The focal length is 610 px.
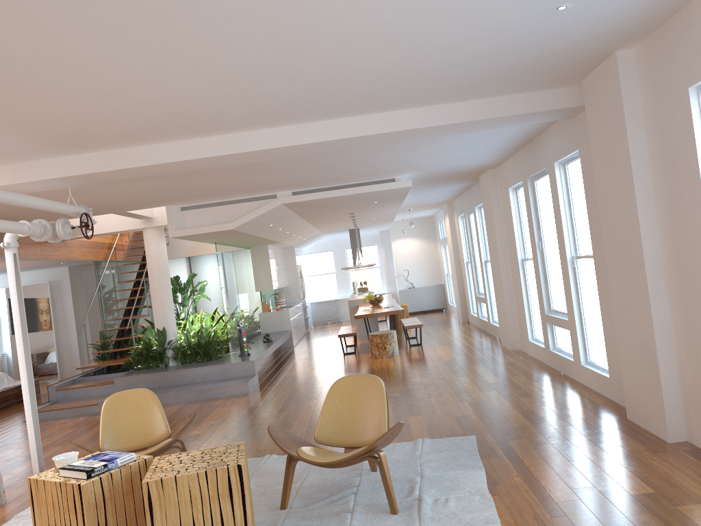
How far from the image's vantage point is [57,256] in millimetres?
9585

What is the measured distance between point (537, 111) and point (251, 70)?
2.62 m

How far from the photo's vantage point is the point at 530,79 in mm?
4743

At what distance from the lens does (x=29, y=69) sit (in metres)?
3.26

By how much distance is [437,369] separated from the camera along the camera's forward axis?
8267 mm

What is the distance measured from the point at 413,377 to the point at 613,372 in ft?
9.59

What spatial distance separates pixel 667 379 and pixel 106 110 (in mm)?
4322

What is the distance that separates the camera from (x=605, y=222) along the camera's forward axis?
4892 millimetres

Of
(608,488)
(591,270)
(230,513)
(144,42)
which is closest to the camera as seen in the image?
(144,42)

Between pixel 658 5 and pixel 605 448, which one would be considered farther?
pixel 605 448

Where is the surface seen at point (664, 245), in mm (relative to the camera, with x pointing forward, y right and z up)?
(4236, 2190, 122)

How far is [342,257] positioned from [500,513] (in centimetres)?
1490

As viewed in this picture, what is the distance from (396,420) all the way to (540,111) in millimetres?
3127

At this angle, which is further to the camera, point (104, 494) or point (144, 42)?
point (104, 494)

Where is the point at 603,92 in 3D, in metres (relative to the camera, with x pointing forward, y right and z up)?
(4.61, 1.92, 1.29)

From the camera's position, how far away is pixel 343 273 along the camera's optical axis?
1828cm

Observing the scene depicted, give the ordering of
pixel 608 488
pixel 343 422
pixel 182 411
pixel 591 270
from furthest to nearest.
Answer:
1. pixel 182 411
2. pixel 591 270
3. pixel 343 422
4. pixel 608 488

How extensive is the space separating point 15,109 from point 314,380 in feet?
18.8

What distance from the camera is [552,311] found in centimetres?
733

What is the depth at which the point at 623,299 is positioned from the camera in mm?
4746

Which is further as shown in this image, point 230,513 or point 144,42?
point 230,513

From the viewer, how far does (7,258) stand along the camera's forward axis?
5525mm

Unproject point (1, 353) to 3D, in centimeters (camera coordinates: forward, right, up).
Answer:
(1277, -735, -191)
